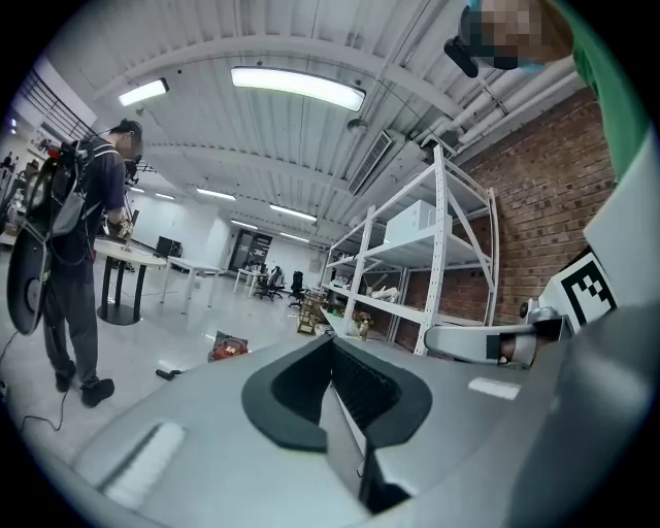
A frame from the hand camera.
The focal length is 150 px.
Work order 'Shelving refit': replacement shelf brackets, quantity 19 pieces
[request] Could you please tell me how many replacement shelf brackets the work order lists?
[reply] 19 pieces
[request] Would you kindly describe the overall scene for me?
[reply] This is a fisheye view of a bright indoor workspace with a white ceiling, long lights and a glossy pale floor. A person wearing bulky gear on their back stands on the left near some tables, and white metal shelving stands by a brick wall on the right. Another person in green, with a blurred face, is partly visible at the top right.
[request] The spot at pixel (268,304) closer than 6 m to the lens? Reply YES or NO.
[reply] YES
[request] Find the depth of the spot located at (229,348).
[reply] 0.90 m
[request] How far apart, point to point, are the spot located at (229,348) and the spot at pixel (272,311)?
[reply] 2.90 m
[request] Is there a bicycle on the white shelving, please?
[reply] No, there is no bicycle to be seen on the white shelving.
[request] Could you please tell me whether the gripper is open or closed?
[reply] The gripper's dark fingers look closed, with their tips meeting.
